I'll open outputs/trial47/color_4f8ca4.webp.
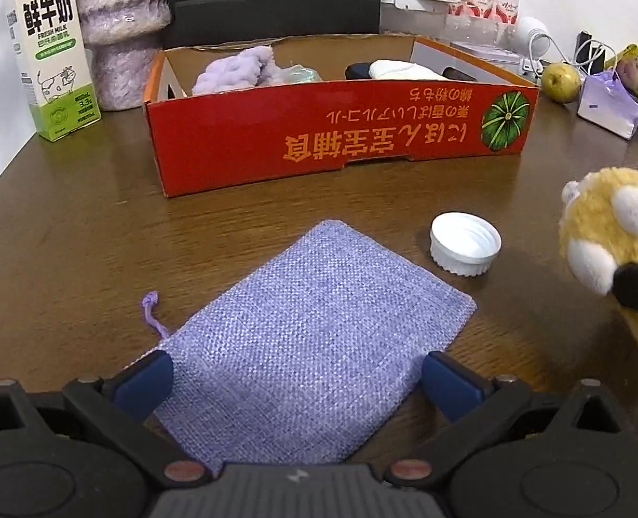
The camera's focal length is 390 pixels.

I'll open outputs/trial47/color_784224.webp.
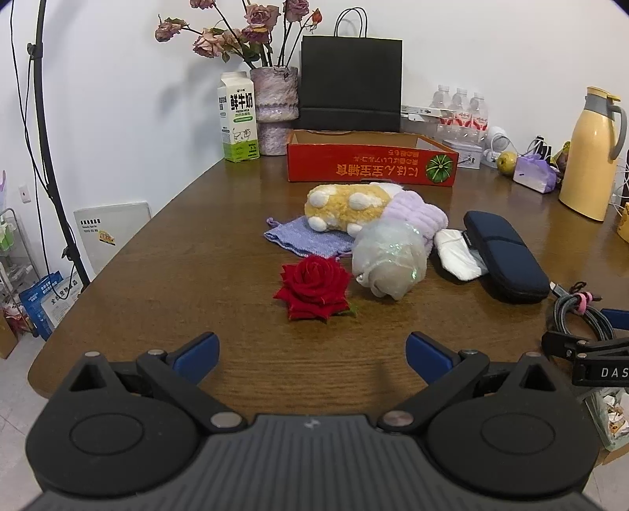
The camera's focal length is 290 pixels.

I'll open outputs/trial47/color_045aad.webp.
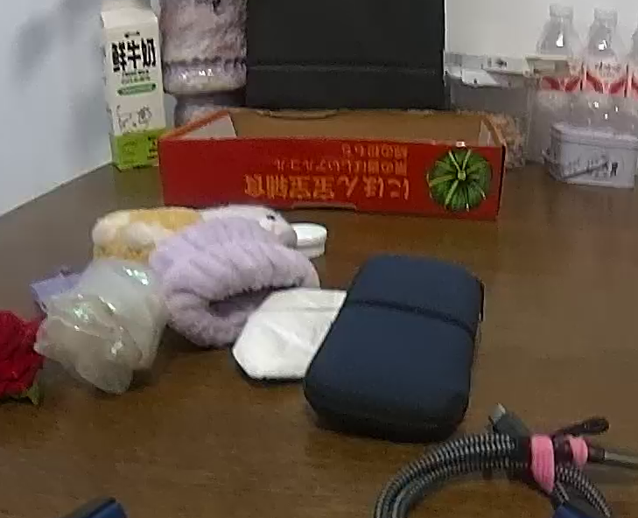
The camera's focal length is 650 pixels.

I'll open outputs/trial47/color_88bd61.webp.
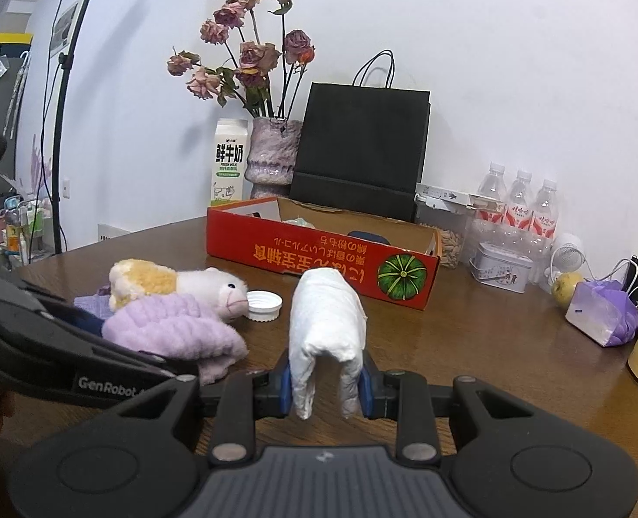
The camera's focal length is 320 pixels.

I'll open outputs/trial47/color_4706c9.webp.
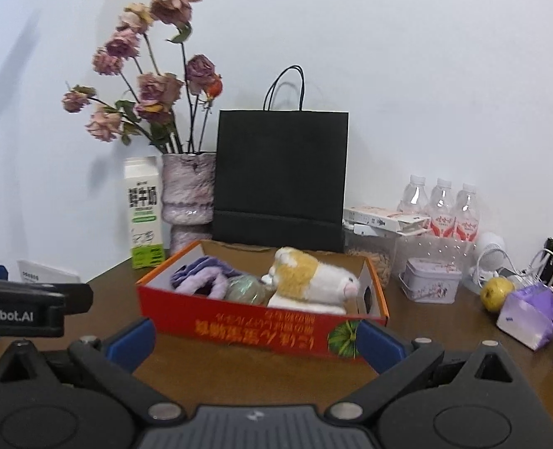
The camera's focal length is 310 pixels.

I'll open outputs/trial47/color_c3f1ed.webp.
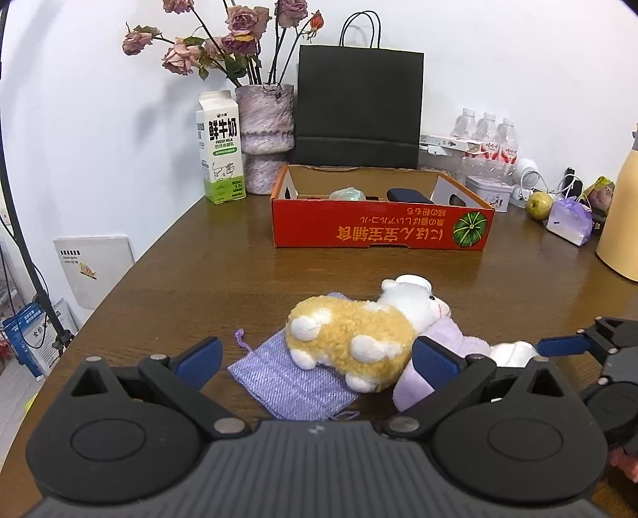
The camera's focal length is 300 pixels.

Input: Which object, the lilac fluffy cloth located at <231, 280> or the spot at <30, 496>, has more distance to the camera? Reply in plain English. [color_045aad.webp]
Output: The lilac fluffy cloth located at <231, 280>.
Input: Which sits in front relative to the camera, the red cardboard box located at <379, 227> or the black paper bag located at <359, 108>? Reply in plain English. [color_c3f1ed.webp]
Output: Looks like the red cardboard box.
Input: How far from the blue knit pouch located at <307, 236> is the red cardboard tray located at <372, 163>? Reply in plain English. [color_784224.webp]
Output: The distance is about 25.8 centimetres.
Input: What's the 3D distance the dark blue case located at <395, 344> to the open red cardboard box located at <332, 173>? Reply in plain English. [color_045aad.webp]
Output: I'd say 32.2 centimetres.
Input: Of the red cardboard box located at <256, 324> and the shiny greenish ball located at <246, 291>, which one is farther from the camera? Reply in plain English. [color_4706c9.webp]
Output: the shiny greenish ball
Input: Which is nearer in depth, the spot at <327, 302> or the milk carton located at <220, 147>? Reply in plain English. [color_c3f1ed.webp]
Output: The spot at <327, 302> is the nearer one.
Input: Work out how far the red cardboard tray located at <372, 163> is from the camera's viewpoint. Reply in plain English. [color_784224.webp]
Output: Roughly 50.4 centimetres from the viewpoint.
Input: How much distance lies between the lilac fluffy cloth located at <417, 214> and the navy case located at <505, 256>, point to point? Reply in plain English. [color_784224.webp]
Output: That's roughly 10.3 centimetres.
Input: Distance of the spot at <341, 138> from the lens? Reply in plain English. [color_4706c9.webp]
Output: 51.9 centimetres or so.
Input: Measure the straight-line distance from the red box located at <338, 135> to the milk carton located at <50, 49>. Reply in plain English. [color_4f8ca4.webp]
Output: Straight line: 34.1 centimetres.
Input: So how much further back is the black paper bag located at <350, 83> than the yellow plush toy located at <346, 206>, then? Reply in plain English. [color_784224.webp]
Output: Around 32.6 centimetres, I think.
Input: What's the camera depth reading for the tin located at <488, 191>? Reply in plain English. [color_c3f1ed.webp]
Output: Roughly 57.5 centimetres from the viewpoint.
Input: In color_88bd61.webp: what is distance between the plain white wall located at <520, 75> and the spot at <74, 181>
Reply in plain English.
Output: 176.1 centimetres
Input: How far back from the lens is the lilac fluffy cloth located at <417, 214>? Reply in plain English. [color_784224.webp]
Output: That's 26.4 centimetres.
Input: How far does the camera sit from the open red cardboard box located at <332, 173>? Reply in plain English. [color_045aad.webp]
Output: I'd say 60.0 centimetres.
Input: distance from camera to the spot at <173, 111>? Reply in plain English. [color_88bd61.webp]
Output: I'd estimate 89.2 centimetres.
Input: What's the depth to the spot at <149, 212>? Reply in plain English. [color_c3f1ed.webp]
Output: It's 78.0 centimetres away.
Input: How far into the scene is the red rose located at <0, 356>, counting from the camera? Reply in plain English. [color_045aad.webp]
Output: 30.6 centimetres.
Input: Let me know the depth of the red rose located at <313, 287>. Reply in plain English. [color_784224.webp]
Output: 21.5 centimetres.
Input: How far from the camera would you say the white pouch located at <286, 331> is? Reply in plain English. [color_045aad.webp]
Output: It's about 34.2 centimetres away.
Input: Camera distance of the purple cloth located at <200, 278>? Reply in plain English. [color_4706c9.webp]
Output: The purple cloth located at <200, 278> sits about 42.4 centimetres away.
